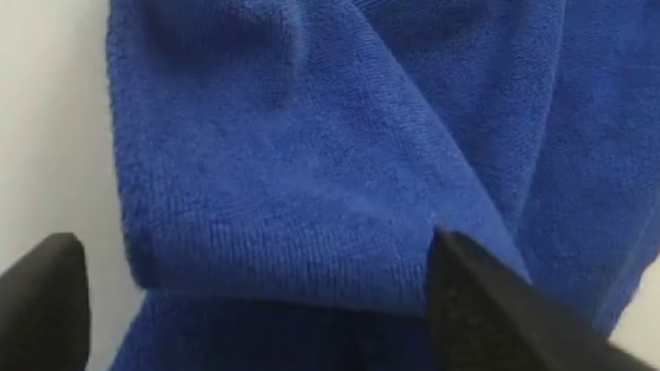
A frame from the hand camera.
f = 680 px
The up/down offset of the blue towel near 403,15 from the tool axis, in the tool frame, is 2.4 centimetres up.
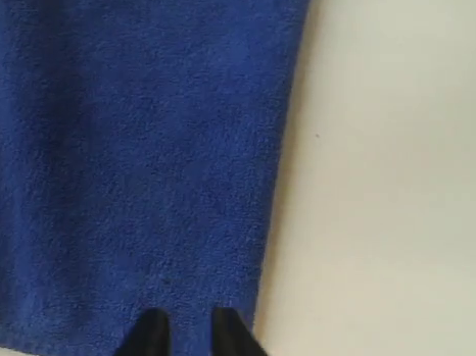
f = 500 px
The up/down offset of the blue towel near 68,146 from the tool axis, in the tool frame, is 2.7 centimetres up.
